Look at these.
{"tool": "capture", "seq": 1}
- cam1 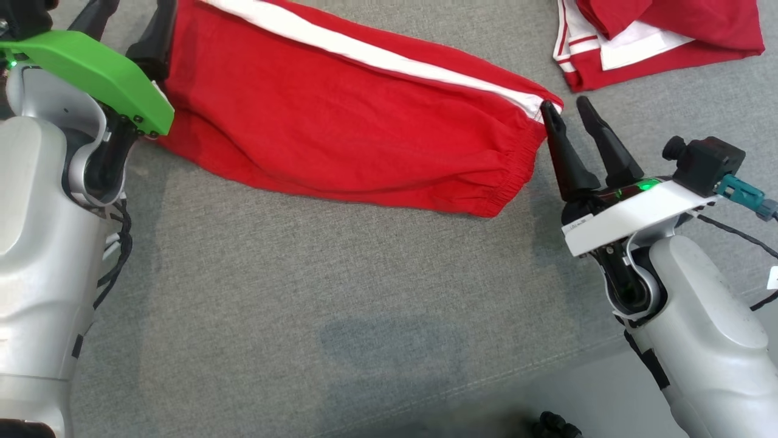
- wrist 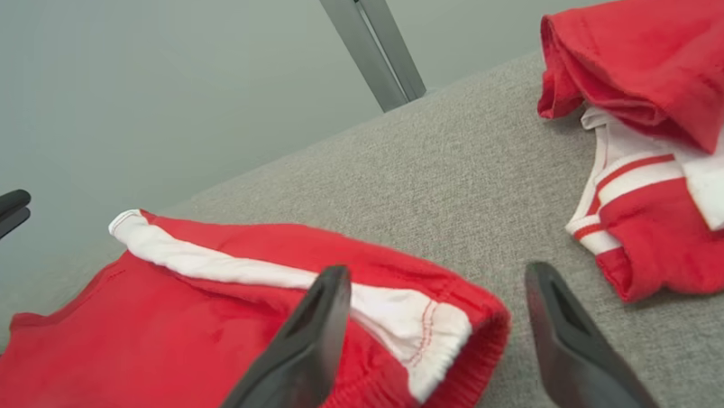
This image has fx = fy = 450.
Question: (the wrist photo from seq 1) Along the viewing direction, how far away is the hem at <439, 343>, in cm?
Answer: 12.2

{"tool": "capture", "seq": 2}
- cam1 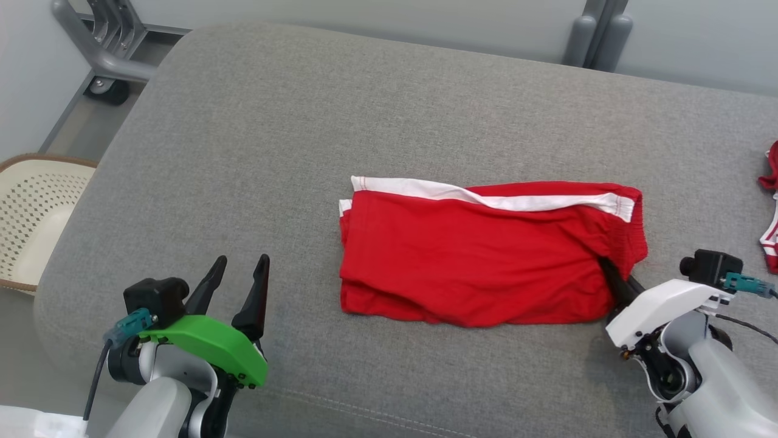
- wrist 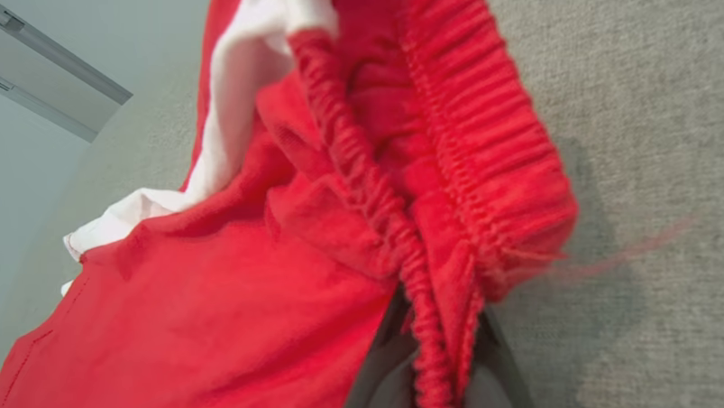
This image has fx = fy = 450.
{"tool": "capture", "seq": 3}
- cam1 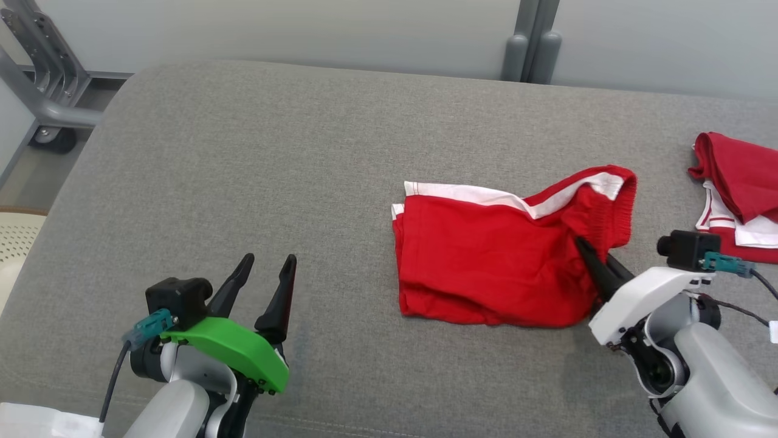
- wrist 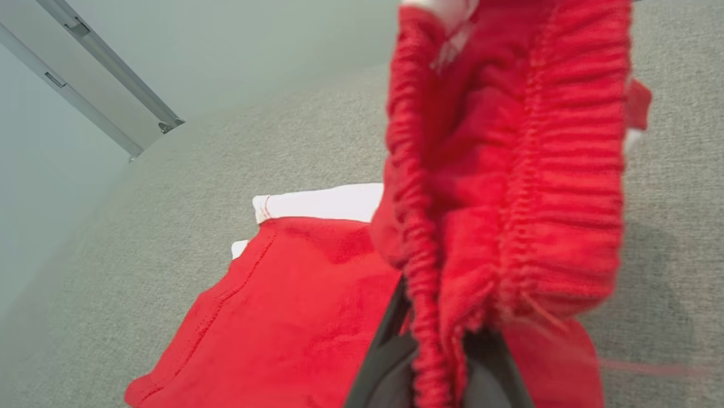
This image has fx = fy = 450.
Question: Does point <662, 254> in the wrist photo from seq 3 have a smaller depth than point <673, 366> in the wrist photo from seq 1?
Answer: No.

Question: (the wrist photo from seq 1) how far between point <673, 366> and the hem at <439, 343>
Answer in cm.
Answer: 6.3

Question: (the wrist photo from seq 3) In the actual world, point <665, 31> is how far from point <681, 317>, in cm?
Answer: 18.1

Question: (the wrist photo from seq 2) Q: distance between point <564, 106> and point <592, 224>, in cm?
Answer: 3.9

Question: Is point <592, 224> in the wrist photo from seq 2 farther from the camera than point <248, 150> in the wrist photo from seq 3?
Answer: No.

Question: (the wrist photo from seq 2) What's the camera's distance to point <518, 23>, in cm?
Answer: 15.3

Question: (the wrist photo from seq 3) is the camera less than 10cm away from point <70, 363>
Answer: No.

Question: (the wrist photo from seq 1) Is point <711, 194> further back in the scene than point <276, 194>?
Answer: No.

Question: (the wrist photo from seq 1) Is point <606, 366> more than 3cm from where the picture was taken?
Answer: Yes.

